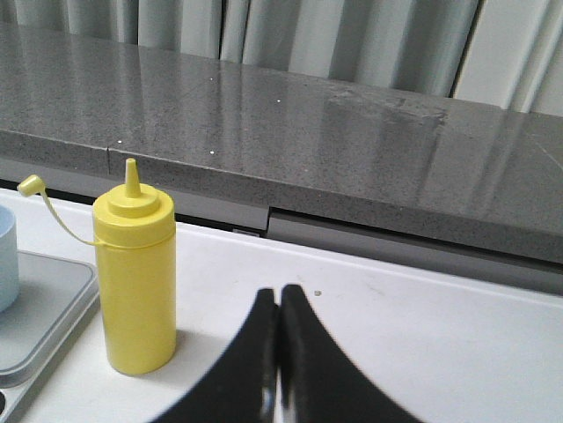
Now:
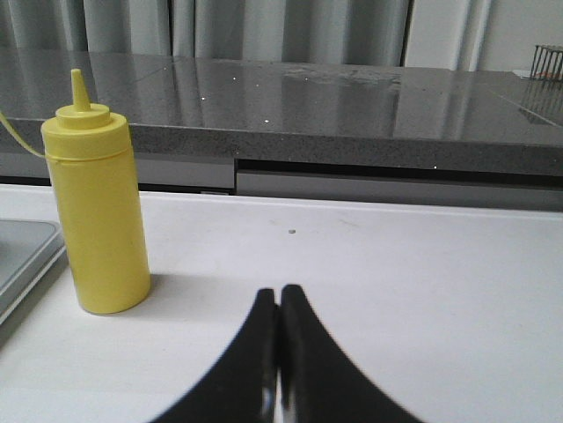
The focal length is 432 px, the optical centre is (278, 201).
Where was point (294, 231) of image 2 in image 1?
[320, 293]
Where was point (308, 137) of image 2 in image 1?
[345, 196]
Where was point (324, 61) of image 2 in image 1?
[372, 81]
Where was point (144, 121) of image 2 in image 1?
[187, 158]
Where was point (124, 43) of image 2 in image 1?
[174, 41]
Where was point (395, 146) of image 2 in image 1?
[432, 218]
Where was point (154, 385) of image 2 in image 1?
out of view
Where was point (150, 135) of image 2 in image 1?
[191, 173]
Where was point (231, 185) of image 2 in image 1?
[263, 227]
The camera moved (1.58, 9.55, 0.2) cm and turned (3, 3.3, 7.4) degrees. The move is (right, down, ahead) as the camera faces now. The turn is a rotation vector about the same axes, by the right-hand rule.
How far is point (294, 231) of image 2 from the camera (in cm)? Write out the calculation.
Match in image 1: (320, 293)
Lens distortion: small
Corrected for the turn = (320, 293) rotated by (-3, -3.3, -7.4) degrees = (308, 312)
Disparity in y = 312 - 231 = 81 px
Pixels from centre = 312 - 201 = 111 px
Depth = (focal length * move down - pixels from centre * move ahead) / disparity = (432 * 9.55 - 111 * 0.2) / 81 = (4125.6 - 22.2) / 81 = 4103.4 / 81 = 50.7 cm
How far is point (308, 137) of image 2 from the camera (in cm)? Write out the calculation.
Match in image 1: (345, 196)
Lens distortion: small
Corrected for the turn = (345, 196) rotated by (-3, -3.3, -7.4) degrees = (320, 212)
Disparity in y = 212 - 137 = 75 px
Pixels from centre = 212 - 201 = 11 px
Depth = (focal length * move down - pixels from centre * move ahead) / disparity = (432 * 9.55 - 11 * 0.2) / 75 = (4125.6 - 2.2) / 75 = 4123.4 / 75 = 55.0 cm
